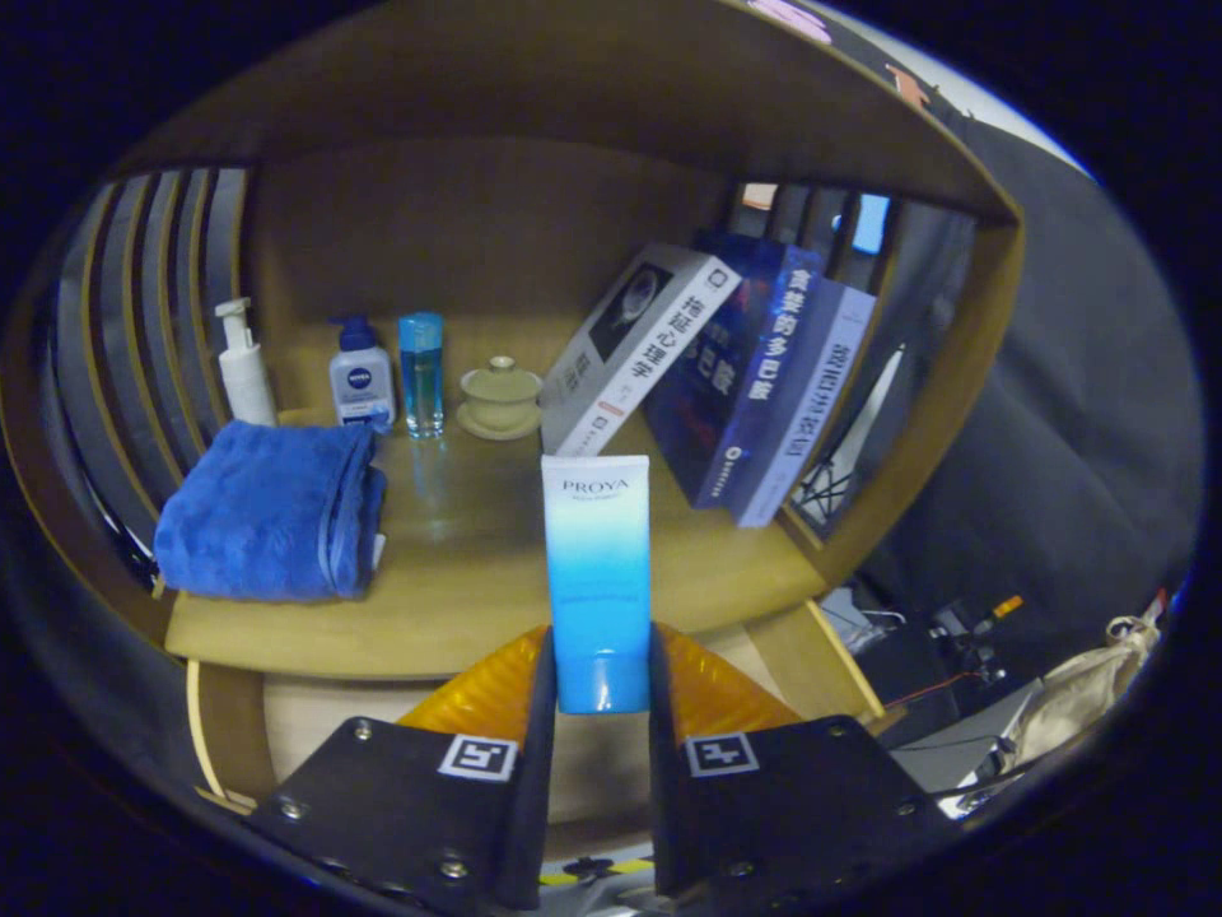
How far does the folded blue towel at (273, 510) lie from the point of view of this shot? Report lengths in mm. 201 mm
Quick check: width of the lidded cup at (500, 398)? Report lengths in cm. 7.2 cm
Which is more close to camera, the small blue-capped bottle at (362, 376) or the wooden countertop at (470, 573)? the wooden countertop
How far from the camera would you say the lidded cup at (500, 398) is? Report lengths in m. 0.362 m
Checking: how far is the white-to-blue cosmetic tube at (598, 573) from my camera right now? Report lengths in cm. 13.5 cm
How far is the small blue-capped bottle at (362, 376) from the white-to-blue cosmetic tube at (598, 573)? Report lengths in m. 0.333 m
